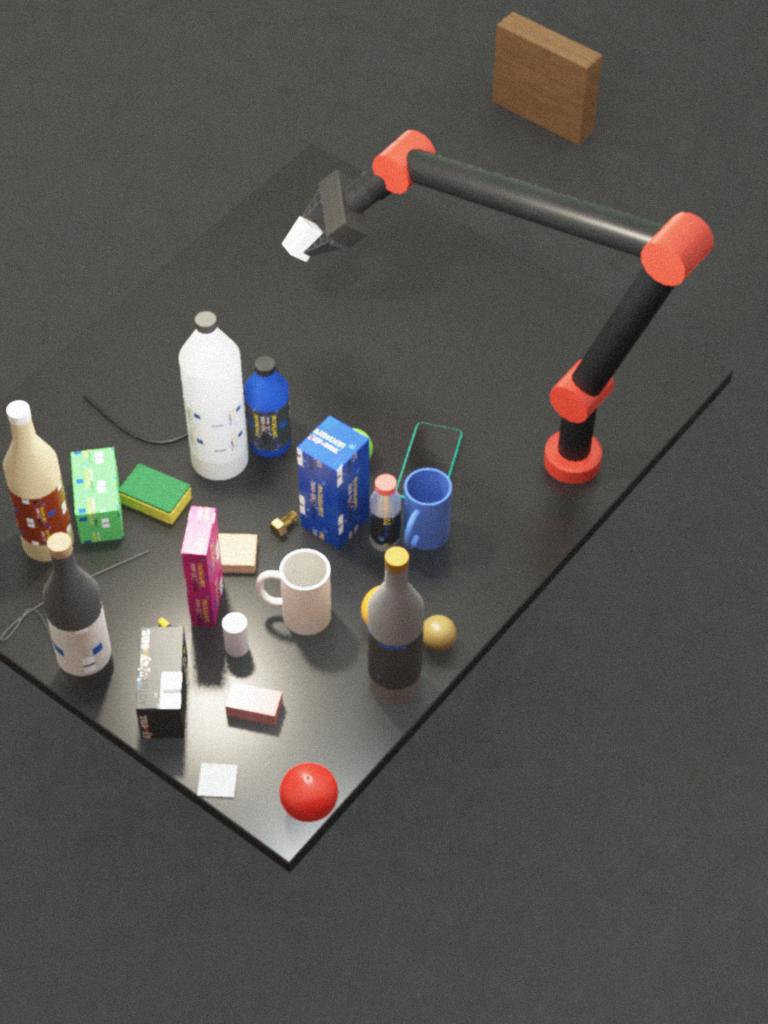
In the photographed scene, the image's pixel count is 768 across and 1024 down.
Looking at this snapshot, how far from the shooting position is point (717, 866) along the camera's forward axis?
3302 millimetres

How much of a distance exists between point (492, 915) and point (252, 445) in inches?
37.88

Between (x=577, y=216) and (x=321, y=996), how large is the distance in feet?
4.652

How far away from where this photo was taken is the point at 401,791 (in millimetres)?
3391

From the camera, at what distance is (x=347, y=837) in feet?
10.937

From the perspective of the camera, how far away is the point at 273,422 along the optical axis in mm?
2829

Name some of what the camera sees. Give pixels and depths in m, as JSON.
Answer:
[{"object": "sponge", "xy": [155, 493], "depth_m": 2.806}, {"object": "box", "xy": [334, 481], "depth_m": 2.660}]

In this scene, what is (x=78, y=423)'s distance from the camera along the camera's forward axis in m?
2.932

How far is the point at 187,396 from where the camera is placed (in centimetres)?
273.5

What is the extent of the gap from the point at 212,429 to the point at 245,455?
11.0cm

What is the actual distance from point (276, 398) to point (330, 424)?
14.3 cm

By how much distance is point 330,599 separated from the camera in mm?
2674

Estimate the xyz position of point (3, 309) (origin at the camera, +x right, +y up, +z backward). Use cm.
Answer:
(-84.1, 44.7, -412.3)

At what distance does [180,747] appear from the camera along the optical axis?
8.449ft

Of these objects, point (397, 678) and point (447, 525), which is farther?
point (447, 525)

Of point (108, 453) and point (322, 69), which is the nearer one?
point (108, 453)

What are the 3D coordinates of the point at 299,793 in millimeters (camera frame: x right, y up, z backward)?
(-111, -371, -2456)

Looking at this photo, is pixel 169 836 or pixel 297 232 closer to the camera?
pixel 297 232
